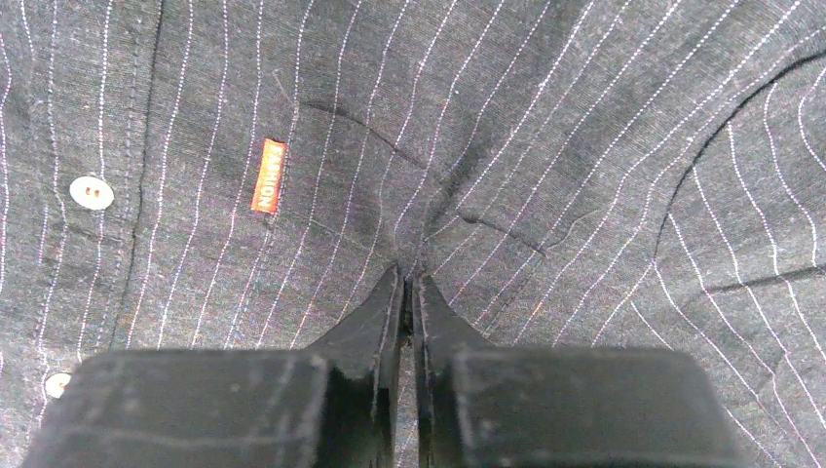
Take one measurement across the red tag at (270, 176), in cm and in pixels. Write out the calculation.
True span: about 2.4 cm
Endpoints: (263, 212), (277, 142)
Span in the image = sqrt((277 - 263)^2 + (212 - 142)^2) = 71 px
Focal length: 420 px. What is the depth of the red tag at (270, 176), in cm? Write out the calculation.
Depth = focal length * true span / span in the image = 420 * 2.4 / 71 = 14.2 cm
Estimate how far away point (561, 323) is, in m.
0.151
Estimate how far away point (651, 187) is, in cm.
13.2
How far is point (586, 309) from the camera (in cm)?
14.8
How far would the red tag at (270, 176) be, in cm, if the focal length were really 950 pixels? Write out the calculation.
Depth = focal length * true span / span in the image = 950 * 2.4 / 71 = 32.1 cm
